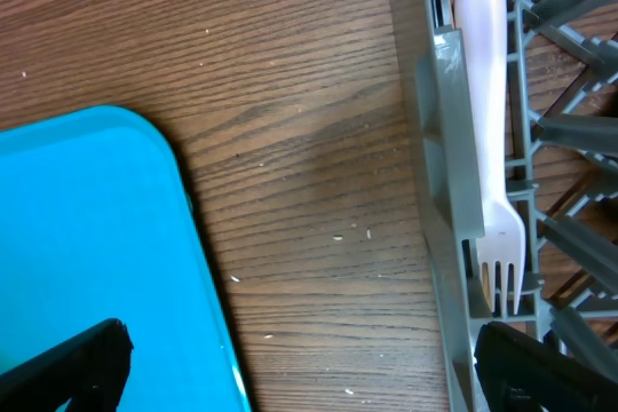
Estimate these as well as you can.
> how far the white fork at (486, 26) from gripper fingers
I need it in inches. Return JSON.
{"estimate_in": 6.2}
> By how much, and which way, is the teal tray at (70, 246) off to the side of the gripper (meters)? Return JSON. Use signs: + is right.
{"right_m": -0.183}
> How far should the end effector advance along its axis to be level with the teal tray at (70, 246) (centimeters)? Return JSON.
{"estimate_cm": 17.5}
